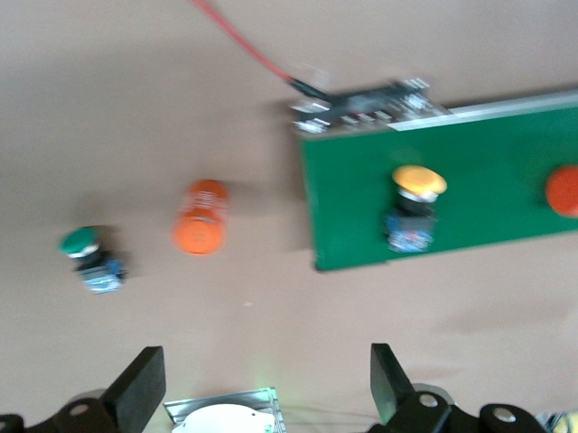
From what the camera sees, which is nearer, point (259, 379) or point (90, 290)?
point (90, 290)

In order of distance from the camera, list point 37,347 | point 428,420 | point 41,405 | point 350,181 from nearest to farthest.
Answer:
point 428,420 < point 350,181 < point 37,347 < point 41,405

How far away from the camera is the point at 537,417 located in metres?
0.762

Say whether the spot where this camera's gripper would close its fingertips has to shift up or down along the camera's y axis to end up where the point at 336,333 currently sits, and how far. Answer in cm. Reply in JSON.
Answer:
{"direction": "down", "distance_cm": 11.3}

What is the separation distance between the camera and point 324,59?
32.8cm

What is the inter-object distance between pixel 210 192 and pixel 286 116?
11.0 centimetres

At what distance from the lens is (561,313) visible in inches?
22.44

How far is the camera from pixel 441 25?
321mm

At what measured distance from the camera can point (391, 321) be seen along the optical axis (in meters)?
0.541

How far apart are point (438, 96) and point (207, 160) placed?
0.816 feet

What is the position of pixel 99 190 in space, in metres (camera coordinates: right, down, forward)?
(-0.209, -0.032, 0.378)

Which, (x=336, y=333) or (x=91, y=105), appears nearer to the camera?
(x=91, y=105)

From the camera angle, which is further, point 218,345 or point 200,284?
point 218,345

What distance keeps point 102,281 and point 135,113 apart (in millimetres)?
203

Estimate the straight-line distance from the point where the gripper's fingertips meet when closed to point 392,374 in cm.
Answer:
6.3

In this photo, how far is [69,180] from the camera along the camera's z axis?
0.368m

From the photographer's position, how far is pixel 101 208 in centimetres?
39.0

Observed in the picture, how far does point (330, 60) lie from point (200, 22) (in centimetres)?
12.2

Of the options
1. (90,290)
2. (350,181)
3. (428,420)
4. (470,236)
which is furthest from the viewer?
(90,290)

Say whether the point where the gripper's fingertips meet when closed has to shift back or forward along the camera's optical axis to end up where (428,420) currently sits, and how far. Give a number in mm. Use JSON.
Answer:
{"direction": "back", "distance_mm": 69}

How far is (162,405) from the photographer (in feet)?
1.994

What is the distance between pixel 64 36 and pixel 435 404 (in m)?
0.374

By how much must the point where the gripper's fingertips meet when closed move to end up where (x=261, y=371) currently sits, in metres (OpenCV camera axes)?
(-0.040, 0.188, 0.413)

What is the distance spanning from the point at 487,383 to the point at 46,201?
0.781m

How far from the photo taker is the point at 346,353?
57.4 centimetres

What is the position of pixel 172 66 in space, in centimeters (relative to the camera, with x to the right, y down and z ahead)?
(-11.0, -14.1, 31.8)

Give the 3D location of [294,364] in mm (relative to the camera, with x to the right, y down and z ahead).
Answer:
(5, 239, 577)
